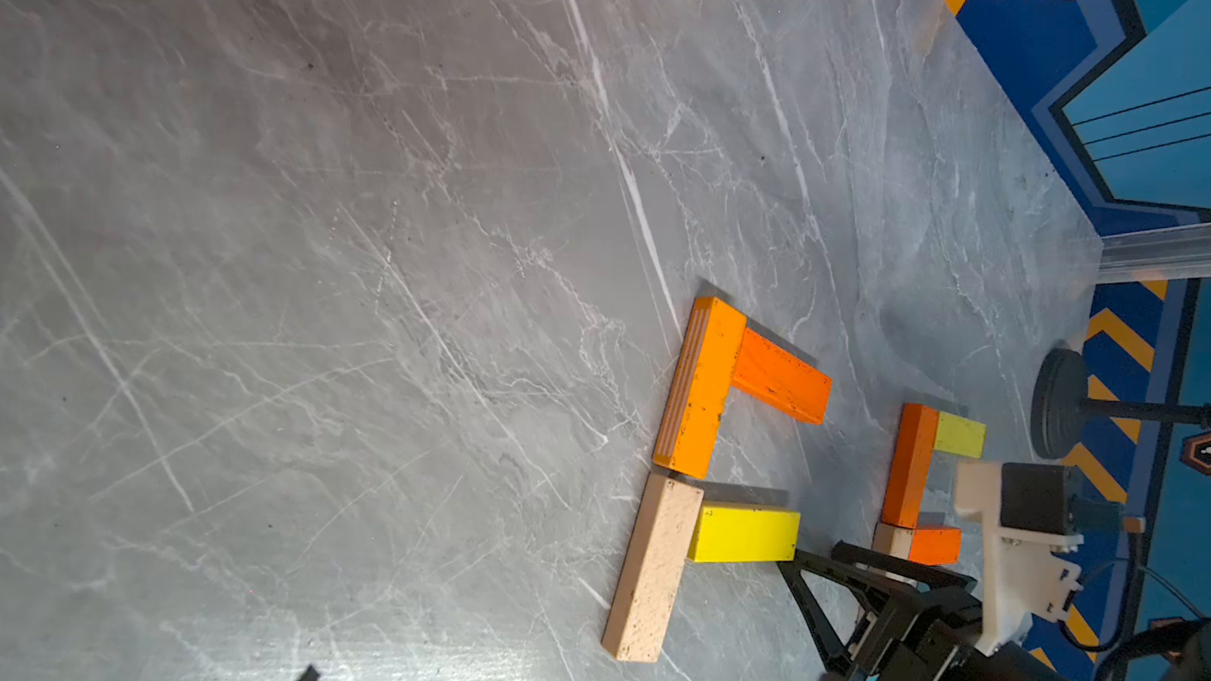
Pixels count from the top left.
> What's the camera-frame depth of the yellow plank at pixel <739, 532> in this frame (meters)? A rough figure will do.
The depth is 0.30 meters.
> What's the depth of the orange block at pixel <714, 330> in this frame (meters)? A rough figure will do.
The depth is 0.27 meters.
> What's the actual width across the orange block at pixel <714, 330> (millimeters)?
31 millimeters, roughly.
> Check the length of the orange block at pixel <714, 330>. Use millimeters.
I'd say 86 millimeters.
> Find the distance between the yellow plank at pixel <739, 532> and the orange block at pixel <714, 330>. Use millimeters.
Straight line: 110 millimeters.
